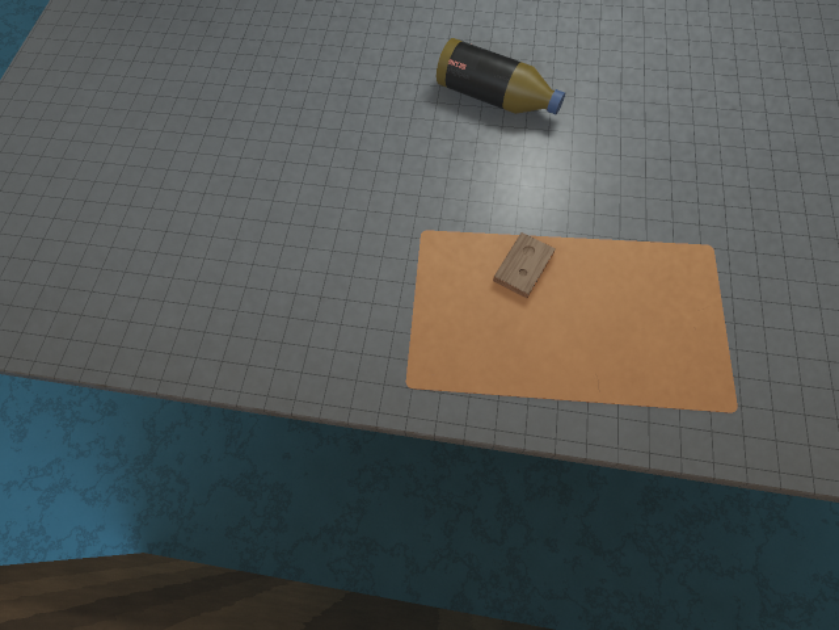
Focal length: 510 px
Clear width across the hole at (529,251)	1.5 cm
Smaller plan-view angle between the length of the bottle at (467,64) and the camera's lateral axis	29 deg
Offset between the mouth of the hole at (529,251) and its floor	0.4 cm
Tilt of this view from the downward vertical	23 deg
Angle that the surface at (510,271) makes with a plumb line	90 deg
